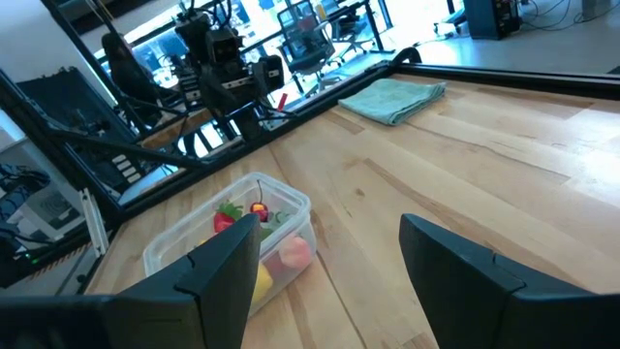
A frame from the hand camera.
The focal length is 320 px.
How far apart, point to point, are the box at [298, 237] and the surface at [453, 101]? I need it in mm. A rough figure will do. Return JSON.
Answer: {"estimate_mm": 359}
How far apart, point to point, are the surface at [511, 18] and the surface at [72, 56]? I need it in mm. A rough figure will do. Return JSON.
Answer: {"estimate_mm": 4549}
How far apart, point to point, are the surface at [587, 210] and the surface at [328, 278]? I need it in mm. A rough figure will do. Return JSON.
Answer: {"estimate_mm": 221}
